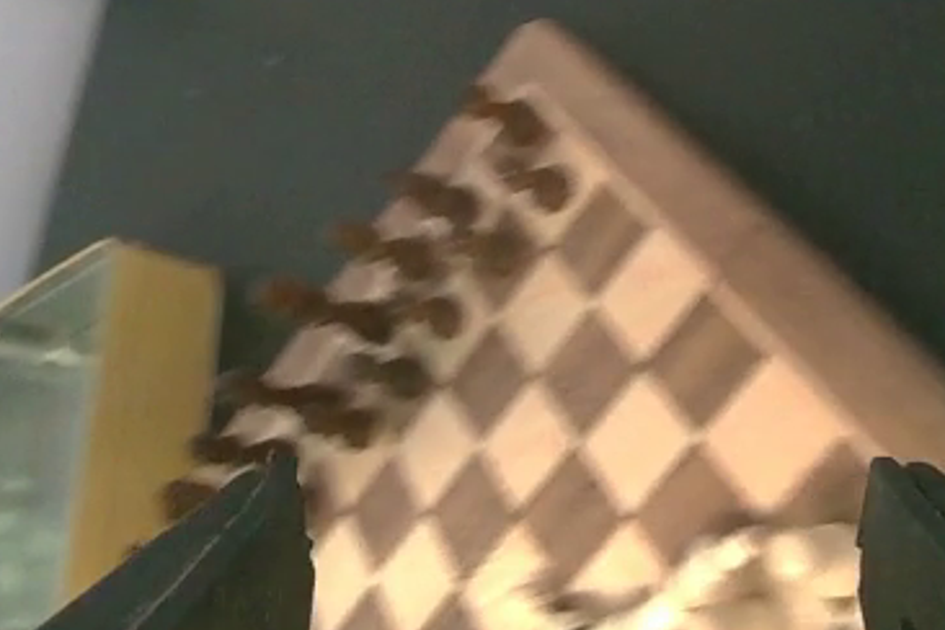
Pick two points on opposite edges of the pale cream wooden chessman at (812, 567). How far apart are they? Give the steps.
True span ≈ 1.5 cm
Edge pixels: (812, 528), (812, 592)
Span in pixels = 592 − 528 = 64 px
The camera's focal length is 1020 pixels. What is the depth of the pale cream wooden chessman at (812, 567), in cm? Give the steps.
Distance = focal length × true span ÷ span in pixels = 1020 × 1.5 ÷ 64 = 23.9 cm
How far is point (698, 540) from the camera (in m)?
0.264
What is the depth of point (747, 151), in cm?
32.7
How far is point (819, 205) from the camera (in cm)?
30.2
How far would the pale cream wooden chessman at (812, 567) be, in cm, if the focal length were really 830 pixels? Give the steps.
Distance = focal length × true span ÷ span in pixels = 830 × 1.5 ÷ 64 = 19.5 cm
